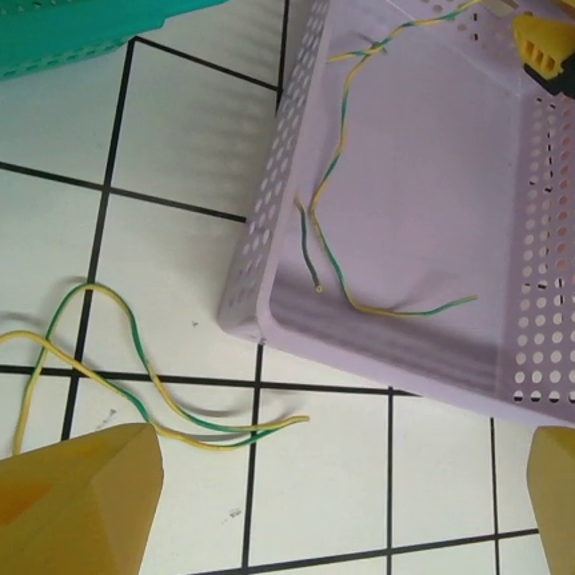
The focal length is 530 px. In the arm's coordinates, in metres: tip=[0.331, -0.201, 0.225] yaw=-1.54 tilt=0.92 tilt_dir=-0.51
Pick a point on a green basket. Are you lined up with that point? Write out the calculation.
Green basket: at (74, 15)
Going straight down, the gripper lands at: (103, 424)
Gap right in the image ≈ -0.049 m
Gap up in the image ≈ 0.150 m
Image right, in the arm's axes = (cos(yaw), sin(yaw)) = (cos(-1.54), sin(-1.54)) = (0.031, -1.000)
Image up, in the arm's axes = (-sin(yaw), cos(yaw)) = (1.000, 0.031)
Move = gap right × image right + gap up × image up = -0.049 × (0.031, -1.000) + 0.150 × (1.000, 0.031) = (0.148, 0.054) m
Target = tip + move = (0.331, -0.201) + (0.148, 0.054) = (0.479, -0.147) m
Length of the move = √(0.148² + 0.054²) = 0.158 m
Lined up (within 0.02 m)? 0.158 ≥ 0.02, so no
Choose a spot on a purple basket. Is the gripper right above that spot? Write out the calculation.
Purple basket: at (274, 255)
Going straight down, the gripper lands at: (103, 424)
Gap right in the image ≈ 0.049 m
Gap up in the image ≈ 0.078 m
Image right, in the arm's axes = (cos(yaw), sin(yaw)) = (cos(-1.54), sin(-1.54)) = (0.031, -1.000)
Image up, in the arm's axes = (-sin(yaw), cos(yaw)) = (1.000, 0.031)
Move = gap right × image right + gap up × image up = 0.049 × (0.031, -1.000) + 0.078 × (1.000, 0.031) = (0.080, -0.047) m
Target = tip + move = (0.331, -0.201) + (0.080, -0.047) = (0.411, -0.248) m
Length of the move = √(0.080² + (-0.047)²) = 0.093 m
Lined up (within 0.02 m)? 0.093 ≥ 0.02, so no
